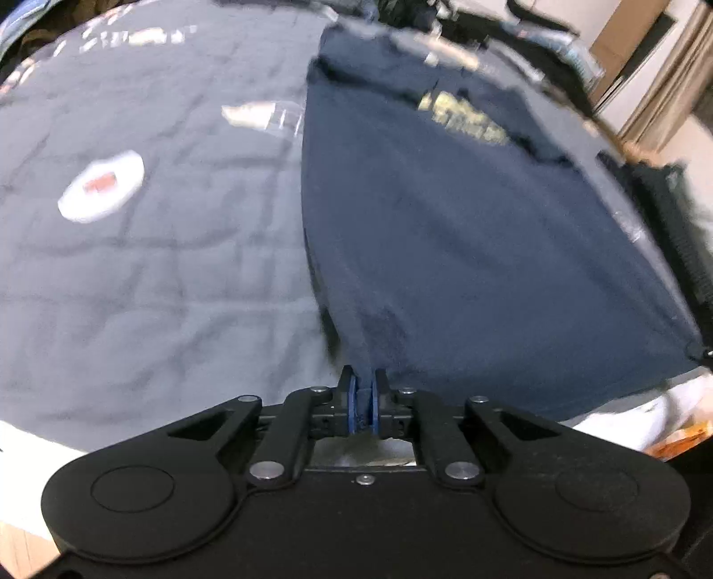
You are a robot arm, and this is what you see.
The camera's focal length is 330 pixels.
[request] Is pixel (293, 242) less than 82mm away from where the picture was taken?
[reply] no
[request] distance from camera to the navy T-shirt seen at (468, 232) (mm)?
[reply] roughly 250mm
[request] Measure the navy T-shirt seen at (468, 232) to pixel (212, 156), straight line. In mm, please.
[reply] roughly 206mm
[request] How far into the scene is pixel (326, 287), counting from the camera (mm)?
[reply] roughly 185mm
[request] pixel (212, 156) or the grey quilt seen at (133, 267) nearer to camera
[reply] the grey quilt seen at (133, 267)
